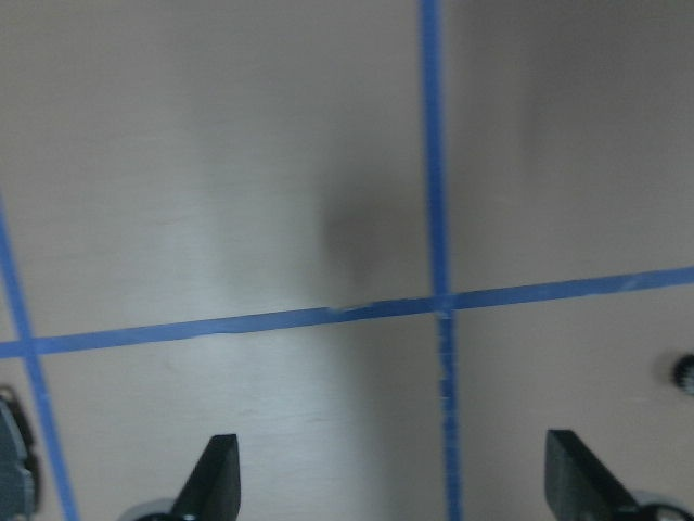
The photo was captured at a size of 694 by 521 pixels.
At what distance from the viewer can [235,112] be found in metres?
0.262

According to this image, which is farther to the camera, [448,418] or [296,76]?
[448,418]

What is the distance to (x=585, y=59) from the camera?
25.4 cm

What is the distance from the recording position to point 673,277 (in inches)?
10.99

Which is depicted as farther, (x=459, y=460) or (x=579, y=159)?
(x=459, y=460)

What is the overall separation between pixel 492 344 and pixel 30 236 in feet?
0.875

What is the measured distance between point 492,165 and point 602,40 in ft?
0.263

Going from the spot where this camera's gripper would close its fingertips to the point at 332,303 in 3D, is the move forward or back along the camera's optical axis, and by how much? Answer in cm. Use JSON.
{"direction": "forward", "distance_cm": 12.5}

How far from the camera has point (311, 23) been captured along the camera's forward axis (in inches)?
9.92

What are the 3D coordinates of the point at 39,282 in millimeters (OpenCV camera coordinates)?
(-176, 11, 284)

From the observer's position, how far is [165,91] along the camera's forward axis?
26.0 cm

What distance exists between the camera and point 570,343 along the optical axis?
289 millimetres

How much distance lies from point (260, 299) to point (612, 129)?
8.23 inches

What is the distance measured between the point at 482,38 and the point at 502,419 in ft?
0.700

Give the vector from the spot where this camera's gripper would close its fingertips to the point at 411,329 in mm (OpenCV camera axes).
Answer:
(23, -19, 128)

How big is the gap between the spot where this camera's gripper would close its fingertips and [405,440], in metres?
0.154

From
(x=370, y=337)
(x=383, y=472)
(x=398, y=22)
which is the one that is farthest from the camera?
(x=383, y=472)

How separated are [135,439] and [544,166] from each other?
285mm

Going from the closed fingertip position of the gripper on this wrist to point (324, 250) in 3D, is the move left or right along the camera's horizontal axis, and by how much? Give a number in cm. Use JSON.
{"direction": "left", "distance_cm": 2.6}

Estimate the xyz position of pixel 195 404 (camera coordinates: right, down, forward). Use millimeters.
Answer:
(-92, 85, 300)

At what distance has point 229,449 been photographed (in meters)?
0.135

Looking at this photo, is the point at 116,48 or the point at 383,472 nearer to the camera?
the point at 116,48

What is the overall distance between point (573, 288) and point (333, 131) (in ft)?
0.519

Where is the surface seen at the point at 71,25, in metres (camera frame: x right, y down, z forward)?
(-0.141, -0.120, 0.253)

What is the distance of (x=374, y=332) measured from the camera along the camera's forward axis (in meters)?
0.289

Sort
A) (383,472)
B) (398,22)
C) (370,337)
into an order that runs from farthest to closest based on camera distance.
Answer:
(383,472)
(370,337)
(398,22)

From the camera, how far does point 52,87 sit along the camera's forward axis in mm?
260
